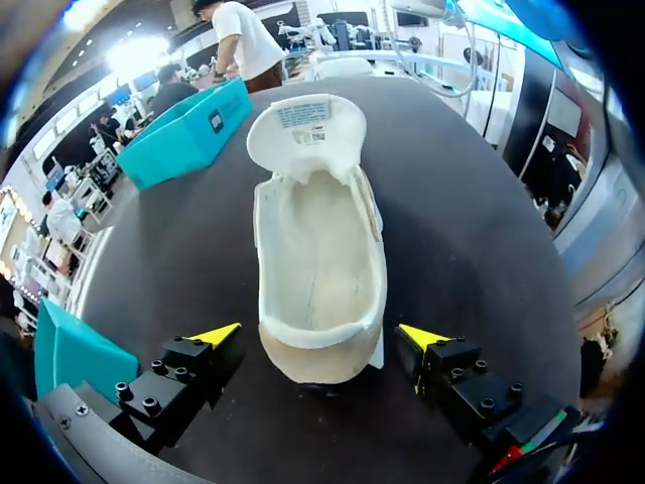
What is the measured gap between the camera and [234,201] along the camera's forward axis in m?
0.322

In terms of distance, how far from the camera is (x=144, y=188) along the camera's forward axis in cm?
44.0

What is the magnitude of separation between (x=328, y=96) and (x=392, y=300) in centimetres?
18.6

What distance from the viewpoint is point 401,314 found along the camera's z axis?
192 mm

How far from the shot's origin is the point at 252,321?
210 mm

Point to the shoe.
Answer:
[320, 253]

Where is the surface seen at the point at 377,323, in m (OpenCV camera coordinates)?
(0.031, 0.041, 0.107)

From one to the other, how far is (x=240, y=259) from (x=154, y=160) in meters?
0.394

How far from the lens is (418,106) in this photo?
45.7cm

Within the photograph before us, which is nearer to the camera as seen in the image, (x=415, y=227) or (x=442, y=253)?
(x=442, y=253)

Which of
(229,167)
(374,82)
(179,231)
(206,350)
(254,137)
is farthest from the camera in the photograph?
(374,82)

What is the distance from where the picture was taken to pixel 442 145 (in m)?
0.336

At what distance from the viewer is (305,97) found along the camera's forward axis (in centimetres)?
10.1

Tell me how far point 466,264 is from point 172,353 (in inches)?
10.60

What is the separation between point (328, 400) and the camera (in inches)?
6.19

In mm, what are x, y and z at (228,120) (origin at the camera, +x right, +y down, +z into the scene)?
(-248, -341, 462)

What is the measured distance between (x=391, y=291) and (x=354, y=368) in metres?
0.123

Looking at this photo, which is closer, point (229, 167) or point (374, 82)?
point (229, 167)
